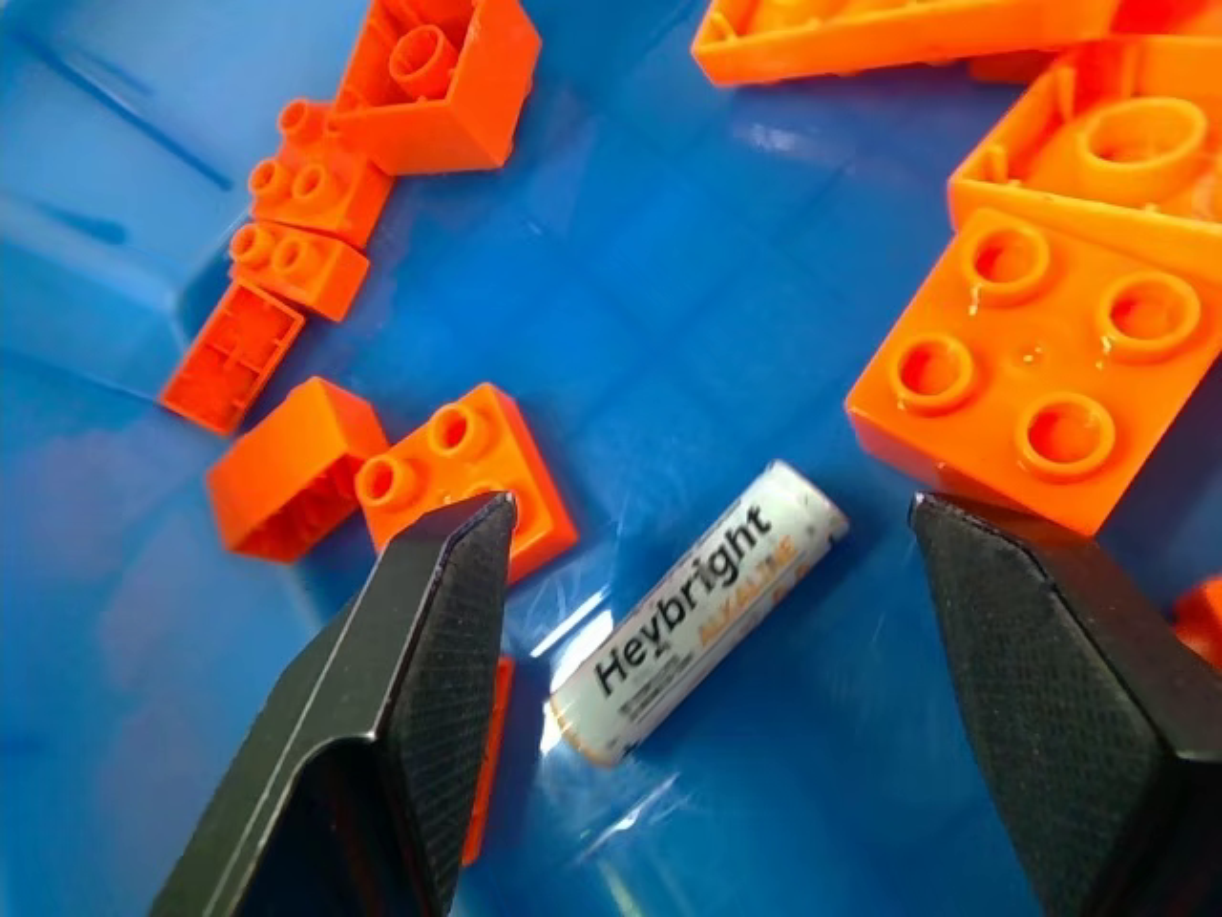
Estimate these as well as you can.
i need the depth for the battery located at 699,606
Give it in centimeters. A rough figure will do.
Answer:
11 centimeters
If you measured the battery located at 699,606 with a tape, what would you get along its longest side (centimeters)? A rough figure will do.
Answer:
5 centimeters
